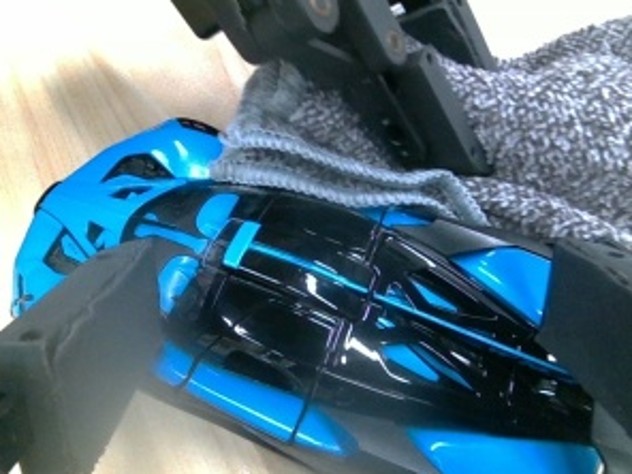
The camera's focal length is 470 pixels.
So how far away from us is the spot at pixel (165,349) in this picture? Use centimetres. around 9.1 centimetres
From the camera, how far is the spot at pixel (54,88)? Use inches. around 6.5 inches
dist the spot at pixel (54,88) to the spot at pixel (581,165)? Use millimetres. around 172 millimetres
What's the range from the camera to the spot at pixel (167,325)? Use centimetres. around 9.1 centimetres
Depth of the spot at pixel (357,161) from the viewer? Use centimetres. around 11.8 centimetres
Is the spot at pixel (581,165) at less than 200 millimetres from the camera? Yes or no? yes
